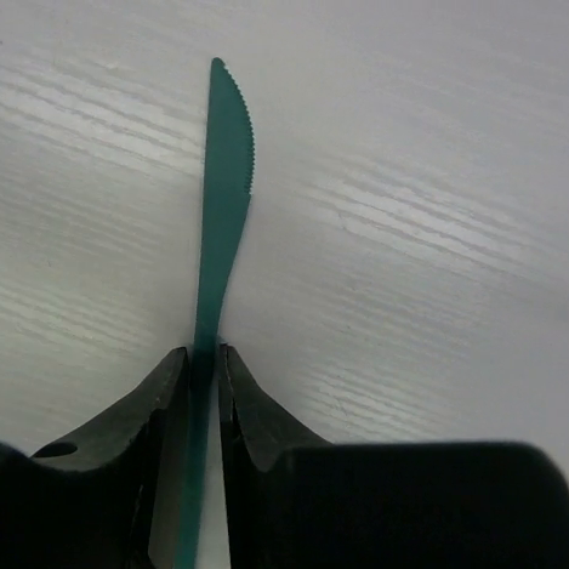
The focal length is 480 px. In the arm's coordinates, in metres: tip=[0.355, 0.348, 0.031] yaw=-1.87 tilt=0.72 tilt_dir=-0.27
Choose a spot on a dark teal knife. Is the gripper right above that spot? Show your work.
Dark teal knife: at (225, 182)
Where the gripper would land: (204, 356)
Gap right in the image ≈ 0.007 m
Gap up in the image ≈ 0.052 m
Image right, in the arm's axes = (cos(yaw), sin(yaw)) = (cos(-1.87), sin(-1.87)) = (-0.295, -0.956)
Image up, in the arm's axes = (-sin(yaw), cos(yaw)) = (0.956, -0.295)
Move = gap right × image right + gap up × image up = 0.007 × (-0.295, -0.956) + 0.052 × (0.956, -0.295) = (0.048, -0.022) m
Goal = tip + move = (0.355, 0.348) + (0.048, -0.022) = (0.403, 0.326) m
Distance to move = √(0.048² + (-0.022)²) = 0.053 m
Lined up (within 0.02 m)? 0.053 ≥ 0.02, so no
